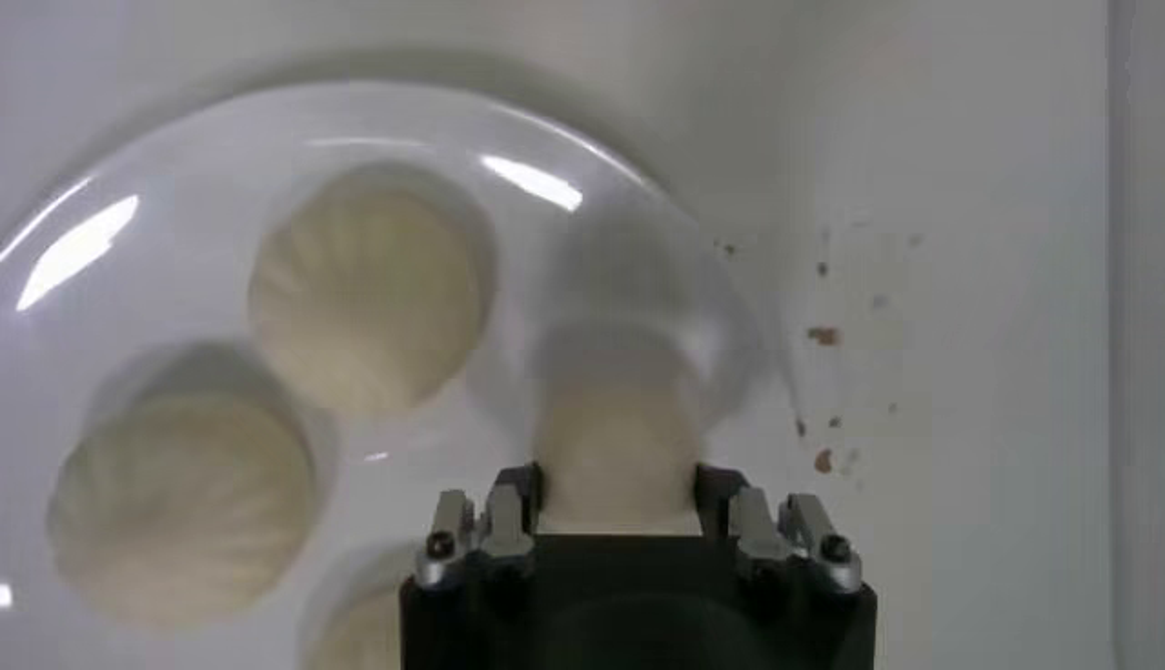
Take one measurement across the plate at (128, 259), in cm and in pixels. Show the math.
True size ≈ 18.8 cm
Opposite edges: (206, 110), (409, 550)
Apparent size = √((409 − 206)² + (550 − 110)²) = 485 px
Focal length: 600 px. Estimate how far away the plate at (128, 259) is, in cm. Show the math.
Distance from the camera = focal length × true size ÷ apparent size = 600 × 18.8 ÷ 485 = 23.3 cm
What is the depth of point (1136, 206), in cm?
28.8
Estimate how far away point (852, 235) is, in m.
0.280
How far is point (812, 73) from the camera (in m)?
0.273
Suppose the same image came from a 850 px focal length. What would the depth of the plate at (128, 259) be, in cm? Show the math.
Distance from the camera = focal length × true size ÷ apparent size = 850 × 18.8 ÷ 485 = 32.9 cm
